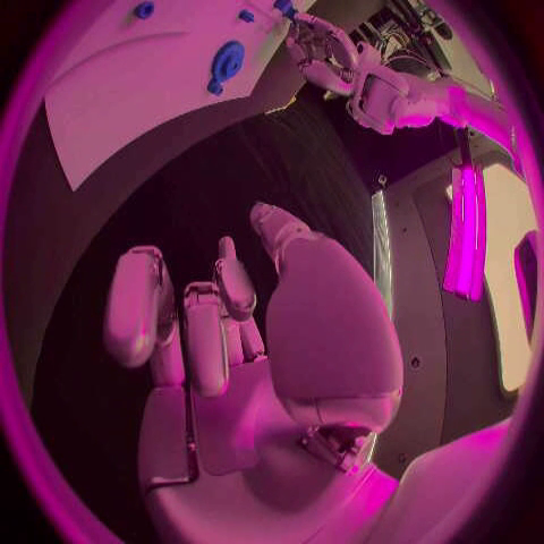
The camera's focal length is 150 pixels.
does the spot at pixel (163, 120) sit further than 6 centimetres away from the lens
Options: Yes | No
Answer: Yes
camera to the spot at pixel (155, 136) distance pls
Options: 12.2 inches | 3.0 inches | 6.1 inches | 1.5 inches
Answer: 6.1 inches
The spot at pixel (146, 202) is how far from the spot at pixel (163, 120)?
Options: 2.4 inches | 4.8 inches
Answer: 4.8 inches
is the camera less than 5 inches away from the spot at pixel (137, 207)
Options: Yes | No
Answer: No
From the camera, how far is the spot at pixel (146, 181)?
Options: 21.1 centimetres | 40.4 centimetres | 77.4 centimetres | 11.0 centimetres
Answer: 21.1 centimetres
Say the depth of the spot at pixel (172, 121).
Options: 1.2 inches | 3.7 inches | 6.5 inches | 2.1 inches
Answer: 6.5 inches
